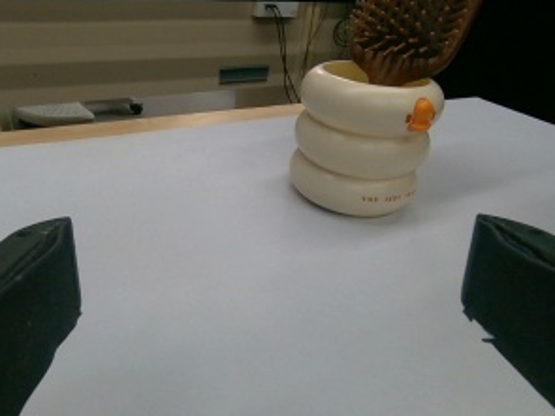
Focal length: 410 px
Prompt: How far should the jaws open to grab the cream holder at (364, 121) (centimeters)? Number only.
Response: 9.7

